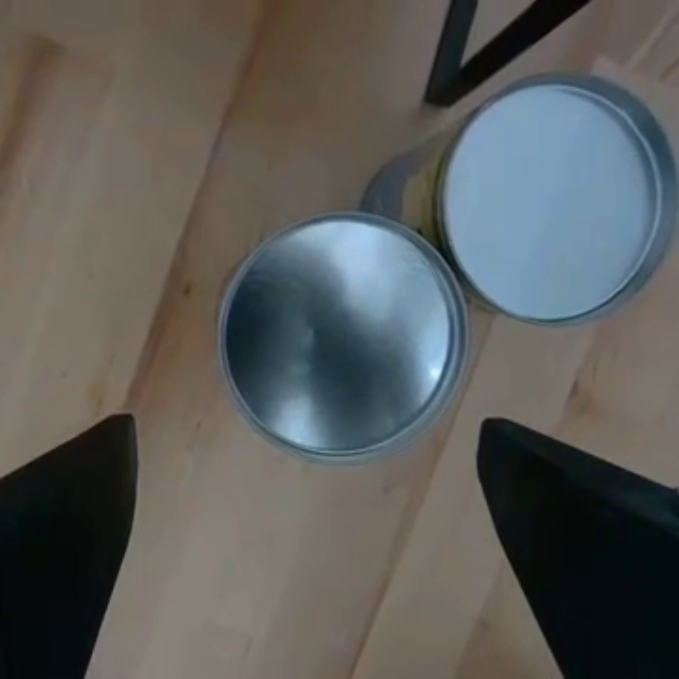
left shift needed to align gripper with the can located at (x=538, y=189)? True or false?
False.

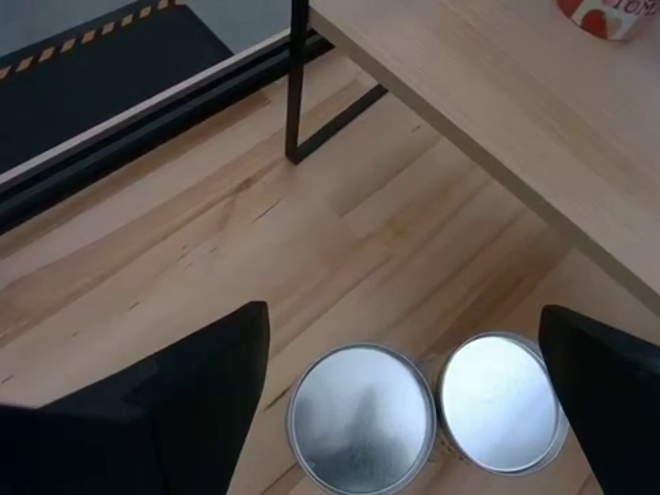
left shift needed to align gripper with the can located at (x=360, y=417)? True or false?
True.

